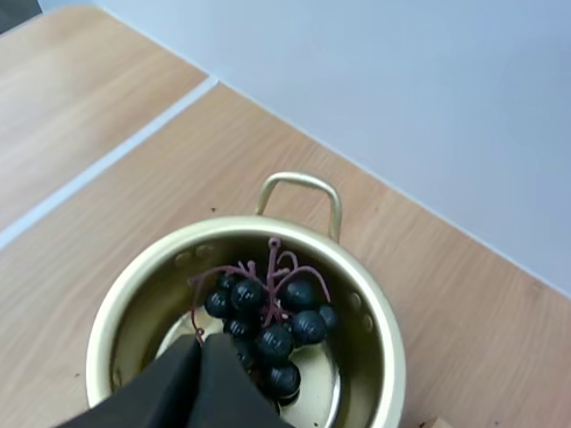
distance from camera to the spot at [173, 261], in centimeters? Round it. 27
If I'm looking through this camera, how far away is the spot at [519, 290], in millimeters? 348
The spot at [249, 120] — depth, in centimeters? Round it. 43
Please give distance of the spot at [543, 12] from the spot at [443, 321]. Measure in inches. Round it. 8
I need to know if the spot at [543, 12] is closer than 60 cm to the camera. yes
